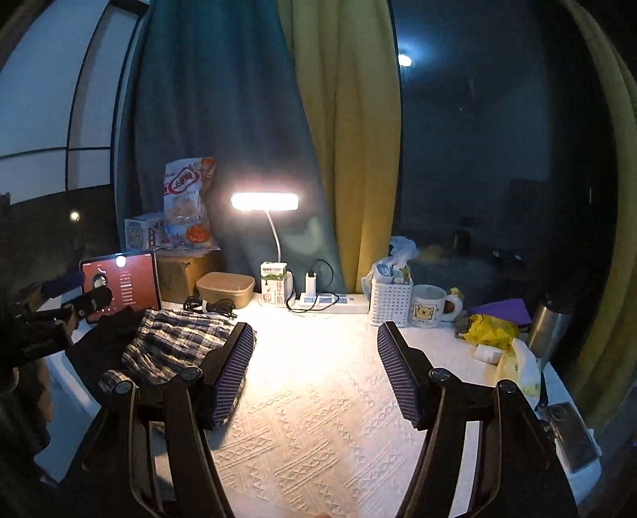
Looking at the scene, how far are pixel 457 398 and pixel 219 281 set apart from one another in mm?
692

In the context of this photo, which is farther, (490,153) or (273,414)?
(490,153)

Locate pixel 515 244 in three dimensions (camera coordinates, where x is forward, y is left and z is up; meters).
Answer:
(0.730, -0.785, 0.064)

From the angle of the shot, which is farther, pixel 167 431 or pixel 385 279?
pixel 385 279

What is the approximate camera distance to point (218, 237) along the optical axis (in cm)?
73.7

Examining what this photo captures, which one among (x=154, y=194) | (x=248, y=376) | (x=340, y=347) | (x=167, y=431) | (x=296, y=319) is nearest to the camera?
(x=167, y=431)

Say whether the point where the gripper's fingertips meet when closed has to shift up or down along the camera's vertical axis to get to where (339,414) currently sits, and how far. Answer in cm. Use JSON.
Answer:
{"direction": "down", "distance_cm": 20.5}

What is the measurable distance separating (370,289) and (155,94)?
0.939 metres

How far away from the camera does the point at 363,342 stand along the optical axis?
20.33 inches

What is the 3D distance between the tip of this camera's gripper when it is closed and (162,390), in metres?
0.085

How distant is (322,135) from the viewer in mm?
538

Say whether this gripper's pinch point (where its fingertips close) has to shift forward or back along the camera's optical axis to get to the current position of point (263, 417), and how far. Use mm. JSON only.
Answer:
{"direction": "forward", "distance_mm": 190}

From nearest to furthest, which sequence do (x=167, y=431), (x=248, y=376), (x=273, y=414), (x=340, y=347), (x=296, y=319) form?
(x=167, y=431), (x=273, y=414), (x=248, y=376), (x=340, y=347), (x=296, y=319)

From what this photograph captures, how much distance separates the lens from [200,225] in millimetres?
668

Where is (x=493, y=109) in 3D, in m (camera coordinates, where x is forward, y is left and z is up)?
(0.615, -0.678, 0.574)

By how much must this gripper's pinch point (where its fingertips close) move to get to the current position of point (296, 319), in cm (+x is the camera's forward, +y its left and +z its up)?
(47.9, 4.9, -11.3)

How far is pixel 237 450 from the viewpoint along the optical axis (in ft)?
0.830

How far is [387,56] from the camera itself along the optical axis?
386 millimetres

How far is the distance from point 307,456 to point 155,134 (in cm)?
95.9

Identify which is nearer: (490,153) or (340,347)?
(340,347)

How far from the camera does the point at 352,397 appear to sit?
36.4 cm

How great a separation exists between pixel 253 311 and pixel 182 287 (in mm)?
216

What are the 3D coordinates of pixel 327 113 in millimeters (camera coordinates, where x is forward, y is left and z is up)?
(520, -27, 356)

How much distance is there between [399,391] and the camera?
0.082 m

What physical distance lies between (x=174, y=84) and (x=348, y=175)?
0.678 m

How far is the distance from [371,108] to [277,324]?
546 mm

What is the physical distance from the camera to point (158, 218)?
65.8 centimetres
